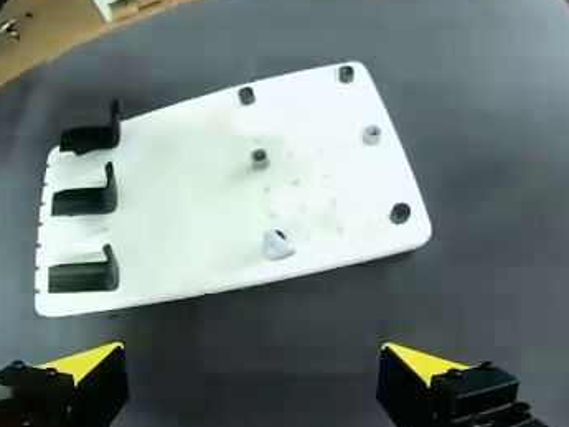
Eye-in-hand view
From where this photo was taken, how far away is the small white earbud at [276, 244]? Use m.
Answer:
approx. 0.203 meters
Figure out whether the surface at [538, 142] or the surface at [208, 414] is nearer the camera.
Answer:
the surface at [208, 414]
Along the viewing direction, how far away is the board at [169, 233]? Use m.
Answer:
approx. 0.231 meters
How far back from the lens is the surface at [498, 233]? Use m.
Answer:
approx. 0.210 meters
